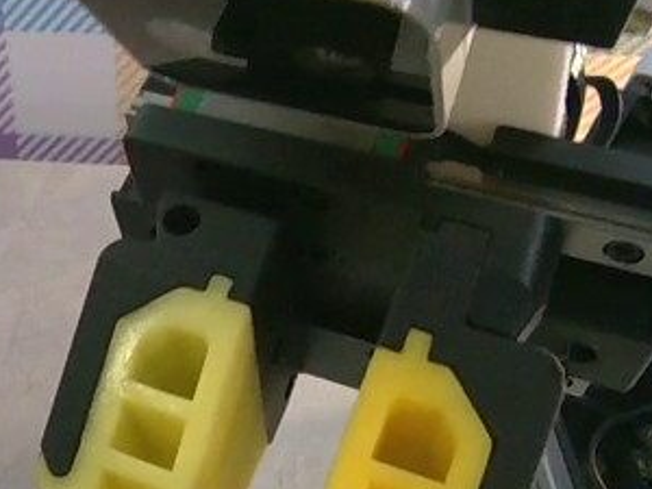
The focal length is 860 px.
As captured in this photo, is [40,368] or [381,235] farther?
[40,368]

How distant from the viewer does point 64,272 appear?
19.63 inches

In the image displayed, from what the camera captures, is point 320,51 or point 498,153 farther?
point 498,153

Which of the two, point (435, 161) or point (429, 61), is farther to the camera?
point (435, 161)

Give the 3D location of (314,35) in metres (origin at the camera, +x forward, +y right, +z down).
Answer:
(0.096, -0.002, -0.023)

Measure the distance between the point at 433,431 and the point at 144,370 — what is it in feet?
0.144

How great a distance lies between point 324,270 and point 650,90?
254 millimetres

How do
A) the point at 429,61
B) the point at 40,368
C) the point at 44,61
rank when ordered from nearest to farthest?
the point at 429,61 → the point at 40,368 → the point at 44,61

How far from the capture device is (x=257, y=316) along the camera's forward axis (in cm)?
13.2

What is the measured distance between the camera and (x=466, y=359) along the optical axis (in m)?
0.122

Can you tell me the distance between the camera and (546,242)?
13.0 centimetres

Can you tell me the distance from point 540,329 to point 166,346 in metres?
0.065

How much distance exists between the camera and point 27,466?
36.3cm

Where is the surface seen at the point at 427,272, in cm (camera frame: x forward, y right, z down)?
(12.6, 1.4, 0.4)

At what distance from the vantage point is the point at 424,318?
124 millimetres

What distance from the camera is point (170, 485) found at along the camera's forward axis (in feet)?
0.395

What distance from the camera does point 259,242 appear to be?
133 mm

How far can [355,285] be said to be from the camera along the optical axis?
0.503 ft

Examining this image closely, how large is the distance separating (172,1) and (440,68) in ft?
0.099

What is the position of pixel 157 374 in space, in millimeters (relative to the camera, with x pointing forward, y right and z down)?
(131, -26, 20)

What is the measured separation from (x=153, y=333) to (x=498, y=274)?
0.051 m

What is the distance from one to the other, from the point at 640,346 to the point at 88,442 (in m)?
0.091

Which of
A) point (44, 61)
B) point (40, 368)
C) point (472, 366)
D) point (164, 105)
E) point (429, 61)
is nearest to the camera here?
point (429, 61)
